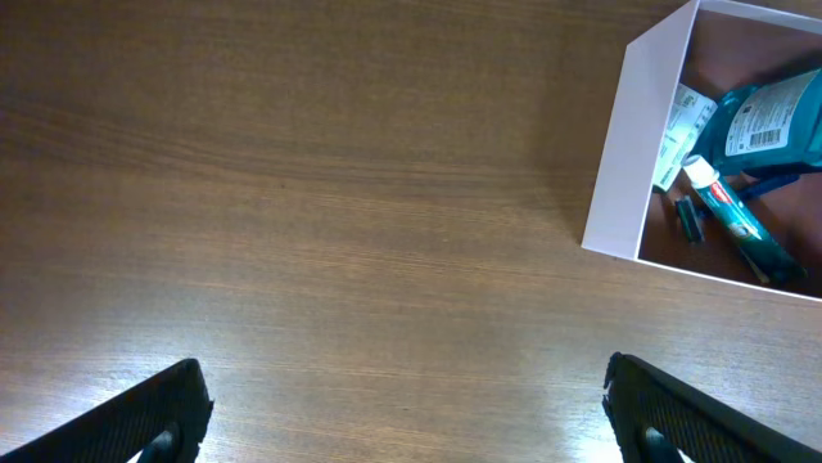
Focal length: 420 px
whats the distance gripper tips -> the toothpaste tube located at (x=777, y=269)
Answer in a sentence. The gap is 16.6 inches.
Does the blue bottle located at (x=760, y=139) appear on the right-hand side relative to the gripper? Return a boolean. true
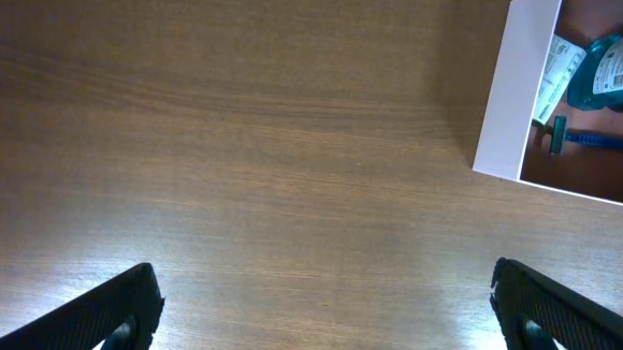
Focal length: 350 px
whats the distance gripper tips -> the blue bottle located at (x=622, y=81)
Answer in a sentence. The gap is 14.0 inches.
